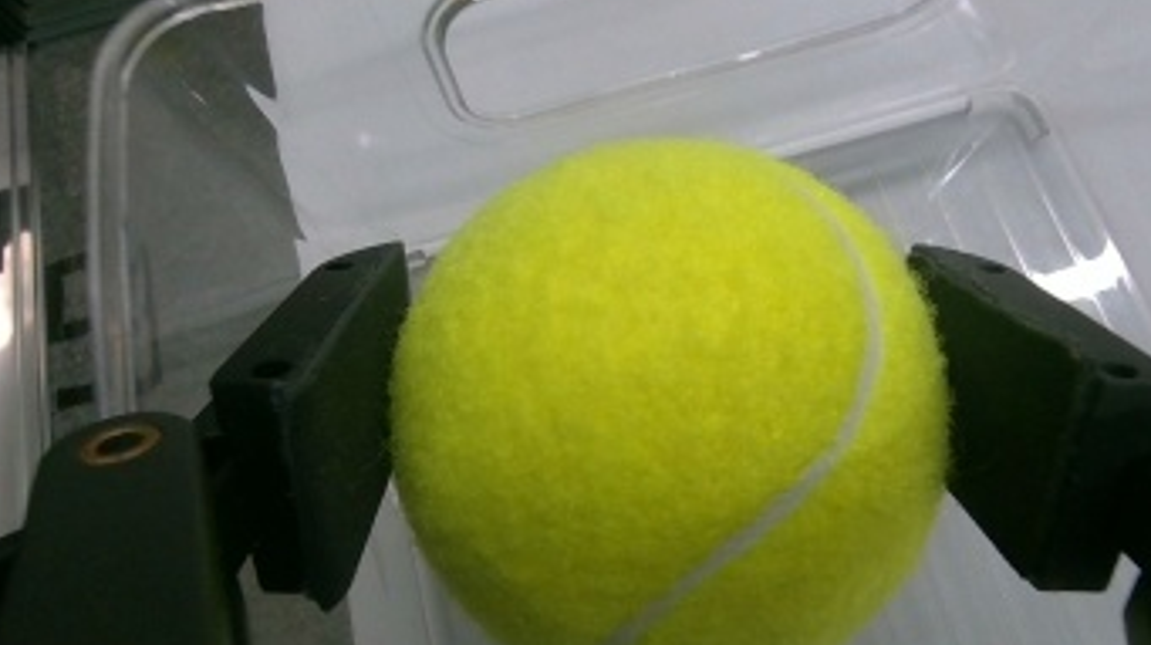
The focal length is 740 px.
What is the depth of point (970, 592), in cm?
13.5
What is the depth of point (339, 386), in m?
0.08
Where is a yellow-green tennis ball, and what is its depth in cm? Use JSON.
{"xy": [663, 542], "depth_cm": 7.7}
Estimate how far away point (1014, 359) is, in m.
0.08
